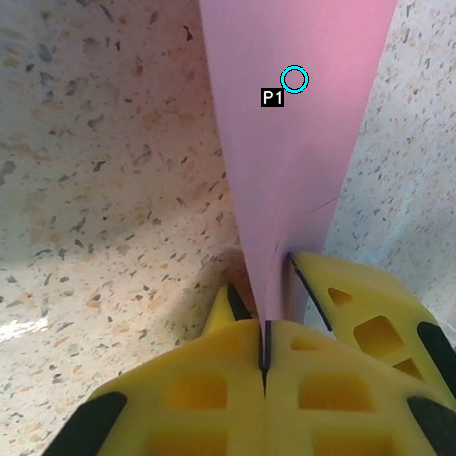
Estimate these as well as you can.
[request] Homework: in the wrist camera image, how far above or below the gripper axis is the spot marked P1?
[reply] 4.4 cm up
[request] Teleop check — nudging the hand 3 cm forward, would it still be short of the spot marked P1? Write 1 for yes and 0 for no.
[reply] 1
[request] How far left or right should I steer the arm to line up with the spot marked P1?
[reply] 0.7 cm to the right
